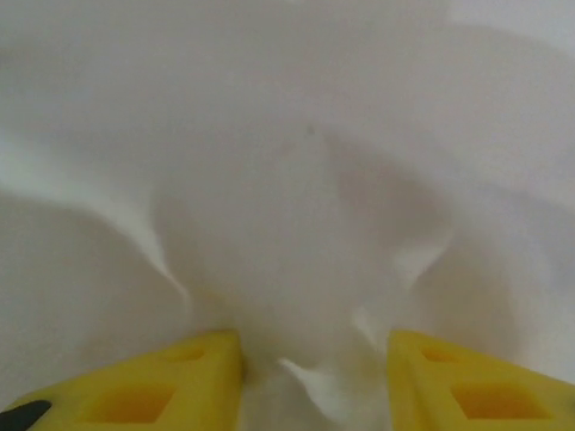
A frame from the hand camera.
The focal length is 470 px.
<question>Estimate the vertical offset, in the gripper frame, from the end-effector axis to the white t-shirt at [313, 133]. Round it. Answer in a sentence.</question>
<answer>The gripper's vertical error to the white t-shirt at [313, 133], expressed in its own frame, is 4 centimeters up.</answer>
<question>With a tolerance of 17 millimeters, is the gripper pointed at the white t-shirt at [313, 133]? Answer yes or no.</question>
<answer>No.</answer>
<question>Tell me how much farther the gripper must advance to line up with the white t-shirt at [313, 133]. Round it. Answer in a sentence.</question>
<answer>Measured along the approach axis, the fingertips are short of the white t-shirt at [313, 133] by 3 centimeters.</answer>
